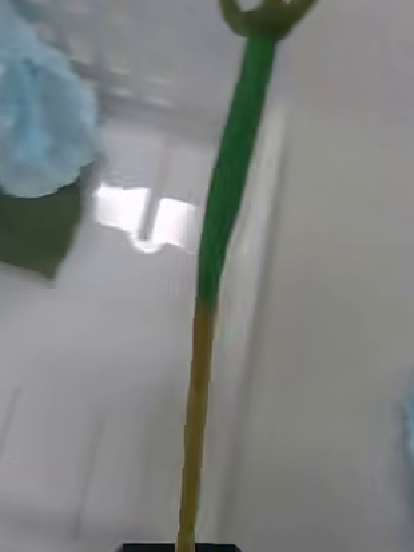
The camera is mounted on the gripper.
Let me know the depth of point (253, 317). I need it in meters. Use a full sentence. From where the picture was taken, point (253, 317) is about 0.33 m away.
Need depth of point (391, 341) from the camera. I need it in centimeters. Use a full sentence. Measured from the camera, point (391, 341) is 34 cm away.
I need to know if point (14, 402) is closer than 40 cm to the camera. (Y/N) Y
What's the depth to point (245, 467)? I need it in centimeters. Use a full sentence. In camera coordinates, point (245, 467) has a depth of 30 cm.
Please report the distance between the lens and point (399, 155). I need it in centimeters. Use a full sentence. The distance from the camera to point (399, 155) is 39 cm.
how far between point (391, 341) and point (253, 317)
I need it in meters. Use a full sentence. Point (253, 317) lies at a distance from point (391, 341) of about 0.09 m.
